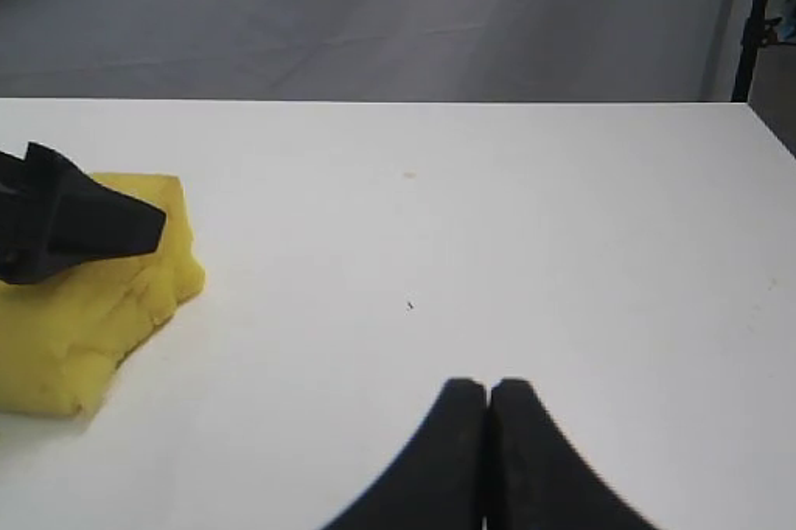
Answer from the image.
Align with the sponge at column 75, row 325: left or right? Left.
How far in front of the end effector tip, along its axis, is the sponge at column 75, row 325? A rough figure will do. Don't use digits. Eight inches.
